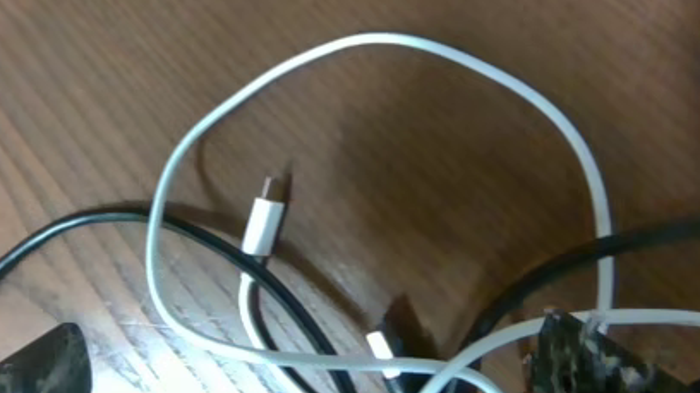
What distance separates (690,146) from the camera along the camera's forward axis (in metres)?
0.157

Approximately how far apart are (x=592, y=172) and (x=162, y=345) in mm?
137

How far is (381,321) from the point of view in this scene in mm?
165

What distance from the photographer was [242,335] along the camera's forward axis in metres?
0.170

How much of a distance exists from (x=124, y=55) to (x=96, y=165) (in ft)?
0.124

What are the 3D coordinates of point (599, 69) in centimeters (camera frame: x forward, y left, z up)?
(16.0, -6.9, 3.6)

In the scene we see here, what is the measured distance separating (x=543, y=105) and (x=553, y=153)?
0.014 m

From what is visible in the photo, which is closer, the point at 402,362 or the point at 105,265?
the point at 402,362

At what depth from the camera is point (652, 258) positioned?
157mm

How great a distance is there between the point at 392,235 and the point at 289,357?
0.046 metres

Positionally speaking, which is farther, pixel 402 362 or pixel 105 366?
pixel 105 366

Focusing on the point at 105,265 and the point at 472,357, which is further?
the point at 105,265

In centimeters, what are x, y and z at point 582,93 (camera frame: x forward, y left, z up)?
(16.1, -6.4, 2.9)

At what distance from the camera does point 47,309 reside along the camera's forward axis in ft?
0.585

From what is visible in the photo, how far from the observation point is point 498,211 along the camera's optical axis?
162mm

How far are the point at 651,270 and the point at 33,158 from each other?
0.193 m

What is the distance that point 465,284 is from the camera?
0.534 ft

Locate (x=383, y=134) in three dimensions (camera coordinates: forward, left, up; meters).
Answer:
(0.167, -0.010, 0.018)

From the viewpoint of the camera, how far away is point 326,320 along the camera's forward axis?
16.7 cm

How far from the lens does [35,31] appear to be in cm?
18.2

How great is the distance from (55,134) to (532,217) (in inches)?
6.07
